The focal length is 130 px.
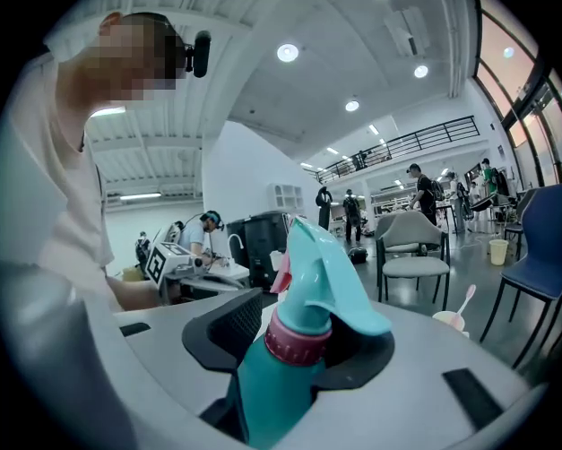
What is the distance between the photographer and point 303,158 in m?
7.155

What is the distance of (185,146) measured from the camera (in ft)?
6.005

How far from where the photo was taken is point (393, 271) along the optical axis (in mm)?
663

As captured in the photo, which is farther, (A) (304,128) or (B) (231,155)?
(A) (304,128)

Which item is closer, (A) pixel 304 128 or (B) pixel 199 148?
(B) pixel 199 148

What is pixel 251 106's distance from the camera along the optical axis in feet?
13.308

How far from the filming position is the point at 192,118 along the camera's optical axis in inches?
58.44

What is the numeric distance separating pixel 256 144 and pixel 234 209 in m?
1.887

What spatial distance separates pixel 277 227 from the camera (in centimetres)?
172.5

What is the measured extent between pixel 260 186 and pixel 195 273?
2.957 metres

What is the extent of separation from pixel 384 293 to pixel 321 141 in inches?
279.86

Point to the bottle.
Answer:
[290,373]

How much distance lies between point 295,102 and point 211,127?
14.770 ft

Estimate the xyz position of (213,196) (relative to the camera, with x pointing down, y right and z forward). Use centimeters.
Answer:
(-39.0, -93.3, 175.8)

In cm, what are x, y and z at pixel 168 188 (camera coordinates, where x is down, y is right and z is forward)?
(-104.5, -325.2, 324.1)

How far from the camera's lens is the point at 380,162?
420.7 cm

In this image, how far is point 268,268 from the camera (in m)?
1.645

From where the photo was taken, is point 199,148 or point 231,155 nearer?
point 199,148
